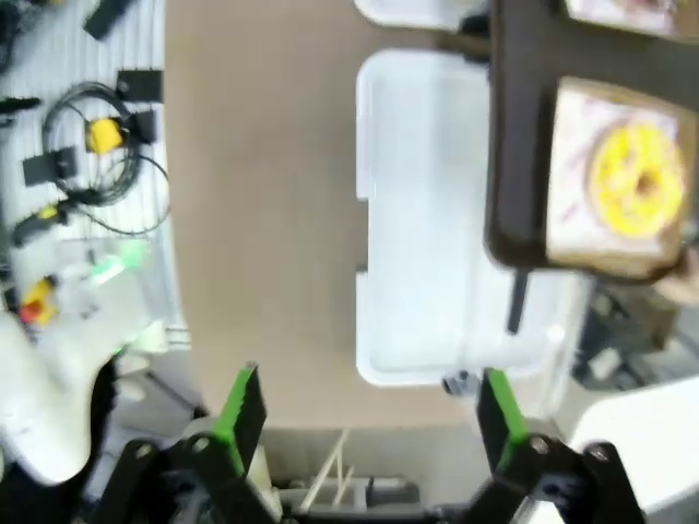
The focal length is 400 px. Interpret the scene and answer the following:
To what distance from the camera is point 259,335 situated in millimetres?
570

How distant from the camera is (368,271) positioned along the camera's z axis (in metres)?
0.51

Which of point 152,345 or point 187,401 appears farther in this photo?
point 187,401

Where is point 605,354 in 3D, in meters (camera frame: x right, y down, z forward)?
(0.887, 0.288, 1.155)

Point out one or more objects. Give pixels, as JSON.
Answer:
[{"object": "yellow donut", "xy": [634, 180]}]

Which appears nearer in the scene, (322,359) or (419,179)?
(419,179)

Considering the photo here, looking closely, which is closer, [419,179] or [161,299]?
[419,179]

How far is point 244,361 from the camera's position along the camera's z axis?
0.59 metres

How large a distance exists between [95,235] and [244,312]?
0.37m

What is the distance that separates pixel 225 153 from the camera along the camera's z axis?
47.4 cm

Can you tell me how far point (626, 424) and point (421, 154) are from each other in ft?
2.50

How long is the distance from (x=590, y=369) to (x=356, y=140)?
1182mm

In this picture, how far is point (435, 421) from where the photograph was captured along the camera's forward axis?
634mm

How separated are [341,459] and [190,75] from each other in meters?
2.03

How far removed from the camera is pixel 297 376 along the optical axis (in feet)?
1.96

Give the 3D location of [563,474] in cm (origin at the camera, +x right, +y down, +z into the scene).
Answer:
(5.4, 5.2, 8.1)

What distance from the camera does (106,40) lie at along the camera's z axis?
1.721 ft

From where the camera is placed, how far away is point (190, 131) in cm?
46.2
